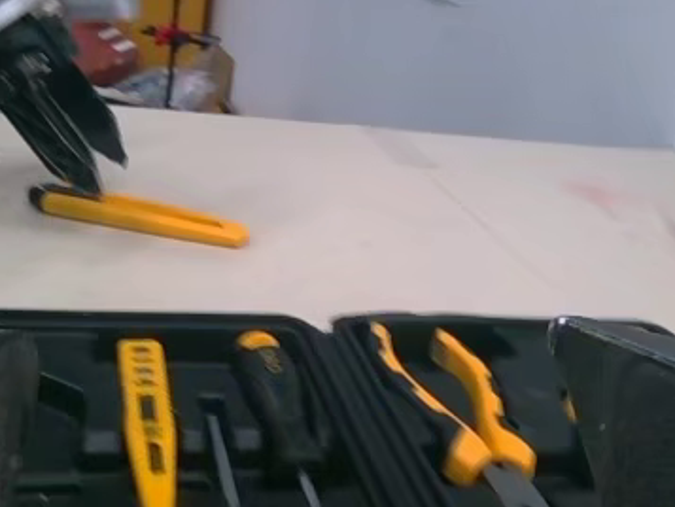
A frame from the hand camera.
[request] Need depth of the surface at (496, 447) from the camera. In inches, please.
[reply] 11.2in
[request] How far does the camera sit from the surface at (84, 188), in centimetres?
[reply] 44.8cm
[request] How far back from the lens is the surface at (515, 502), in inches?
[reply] 10.3in
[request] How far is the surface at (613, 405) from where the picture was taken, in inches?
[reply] 3.5in
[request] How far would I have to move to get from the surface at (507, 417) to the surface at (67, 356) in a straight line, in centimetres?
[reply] 18.3cm
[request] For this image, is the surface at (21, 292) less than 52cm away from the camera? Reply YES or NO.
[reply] YES
